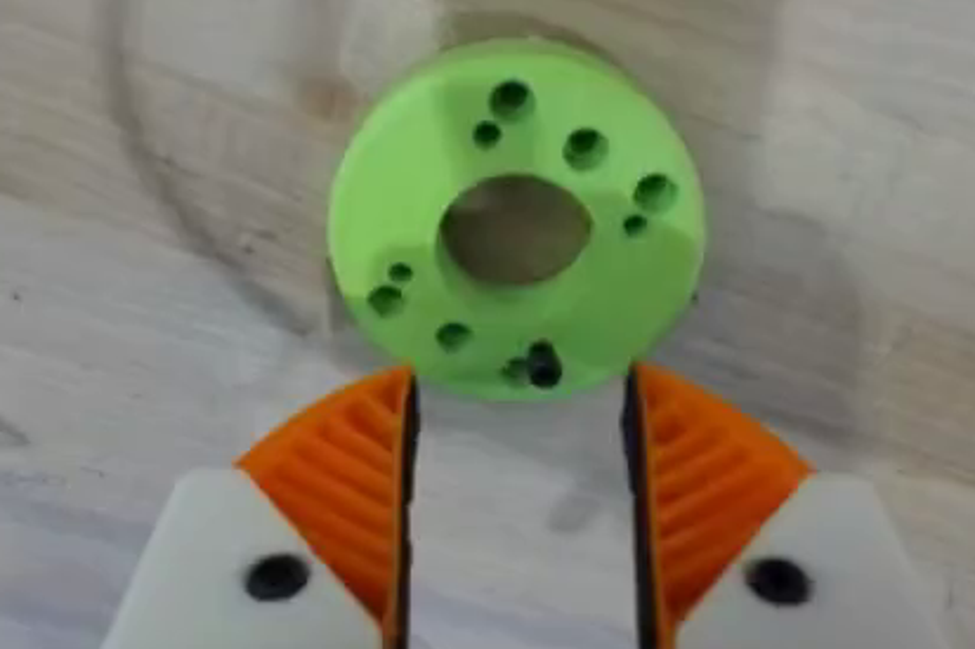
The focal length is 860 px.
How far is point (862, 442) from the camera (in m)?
0.26
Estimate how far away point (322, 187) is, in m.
0.22
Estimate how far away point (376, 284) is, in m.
0.21
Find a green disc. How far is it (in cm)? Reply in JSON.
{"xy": [513, 114], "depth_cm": 18.9}
